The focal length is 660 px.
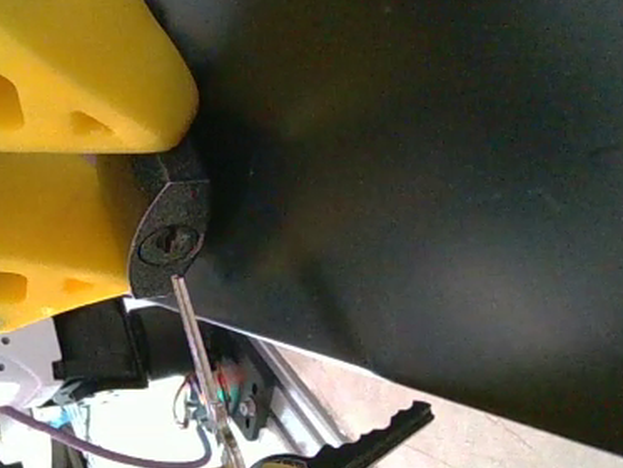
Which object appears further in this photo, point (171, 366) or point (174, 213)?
point (171, 366)

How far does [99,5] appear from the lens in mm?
96

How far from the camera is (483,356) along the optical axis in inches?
2.76

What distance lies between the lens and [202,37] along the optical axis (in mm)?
107

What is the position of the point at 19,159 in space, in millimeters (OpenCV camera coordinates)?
(-59, -15, 128)

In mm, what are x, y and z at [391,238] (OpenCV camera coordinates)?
(9, 1, 79)

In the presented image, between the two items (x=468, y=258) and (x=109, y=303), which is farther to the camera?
(x=109, y=303)

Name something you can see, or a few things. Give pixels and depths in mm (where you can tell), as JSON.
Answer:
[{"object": "key", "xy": [207, 391]}, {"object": "keyhole", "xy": [164, 244], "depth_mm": 109}]

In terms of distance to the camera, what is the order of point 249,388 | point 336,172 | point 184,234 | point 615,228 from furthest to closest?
point 249,388, point 184,234, point 336,172, point 615,228

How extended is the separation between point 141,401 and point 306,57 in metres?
0.718

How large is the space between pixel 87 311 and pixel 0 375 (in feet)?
0.265

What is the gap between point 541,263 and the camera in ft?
0.208

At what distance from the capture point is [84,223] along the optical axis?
0.123 metres

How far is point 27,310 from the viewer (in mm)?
125

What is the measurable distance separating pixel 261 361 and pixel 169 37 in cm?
39.1

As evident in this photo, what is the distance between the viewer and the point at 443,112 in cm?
7.1

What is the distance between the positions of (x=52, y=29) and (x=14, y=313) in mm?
63

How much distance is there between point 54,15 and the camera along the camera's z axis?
3.47 inches
